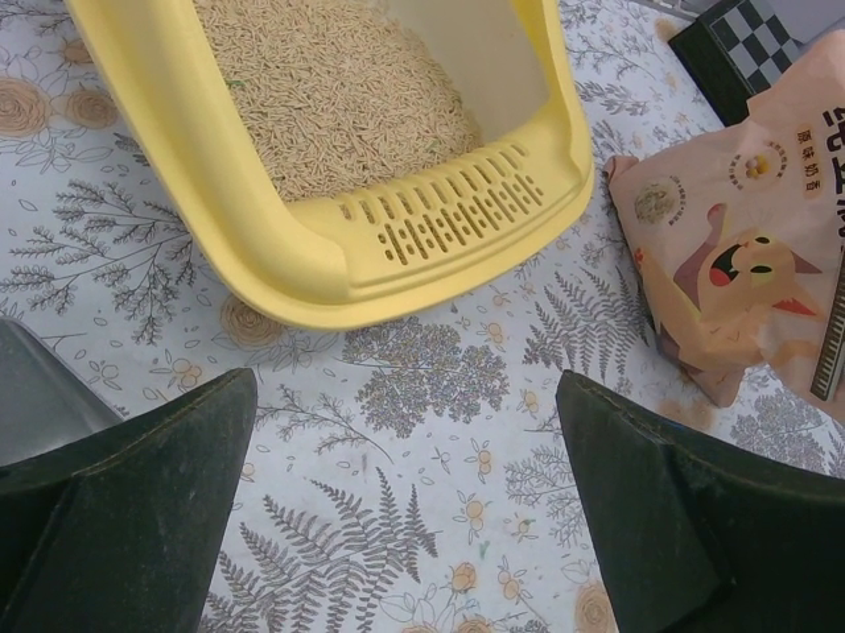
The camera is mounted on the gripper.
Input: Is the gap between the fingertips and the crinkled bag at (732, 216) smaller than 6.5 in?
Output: Nope.
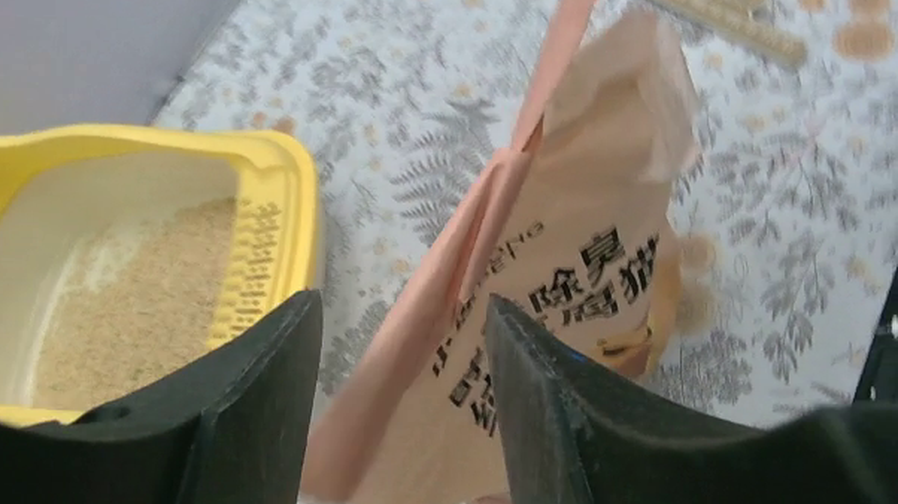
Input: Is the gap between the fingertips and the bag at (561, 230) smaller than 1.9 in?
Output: Nope.
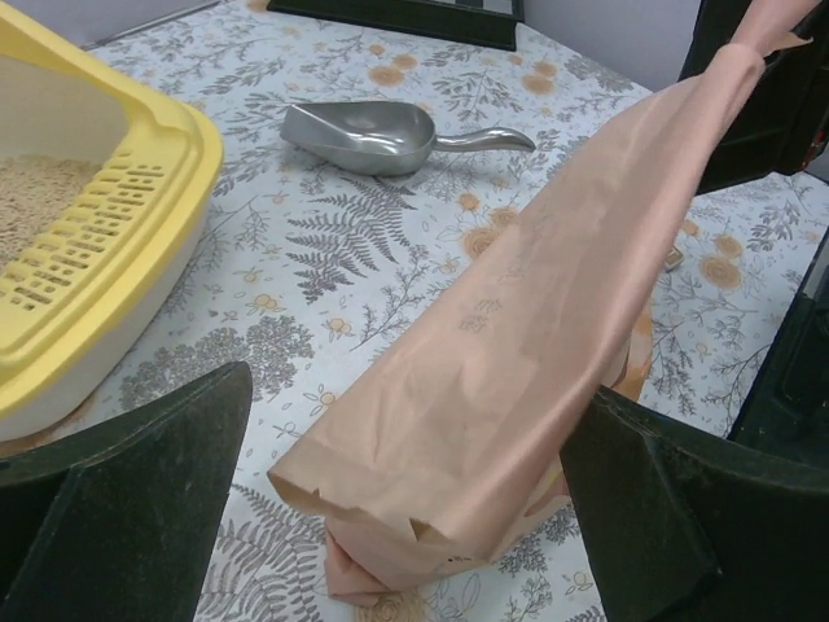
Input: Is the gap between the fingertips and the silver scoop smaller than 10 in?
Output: Nope.
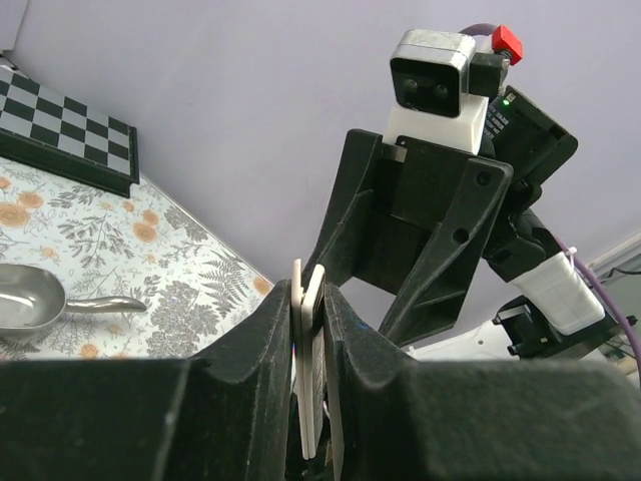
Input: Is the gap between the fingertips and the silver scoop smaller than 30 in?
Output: Yep.
